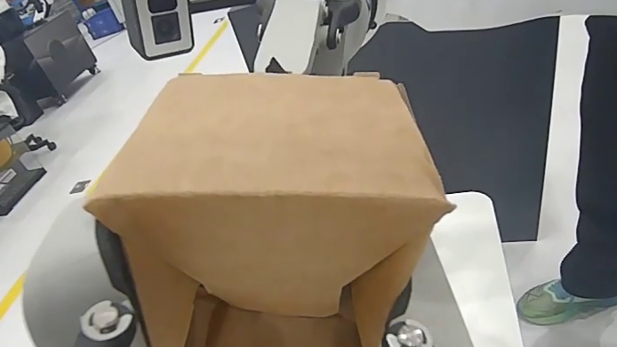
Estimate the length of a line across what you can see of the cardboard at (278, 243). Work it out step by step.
Real span ≈ 7.3 cm
Edge pixels: (122, 241), (424, 245)
Span in pixels = √((424 - 122)² + (245 - 241)²) = 302 px
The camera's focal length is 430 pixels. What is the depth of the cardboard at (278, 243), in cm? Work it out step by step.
Depth = focal length · real span / span in pixels = 430 · 7.3 / 302 = 10.4 cm
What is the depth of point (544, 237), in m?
1.357
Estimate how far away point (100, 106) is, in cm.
358.3
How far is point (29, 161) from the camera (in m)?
3.112
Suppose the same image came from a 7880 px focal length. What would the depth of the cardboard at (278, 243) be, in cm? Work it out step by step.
Depth = focal length · real span / span in pixels = 7880 · 7.3 / 302 = 190.5 cm
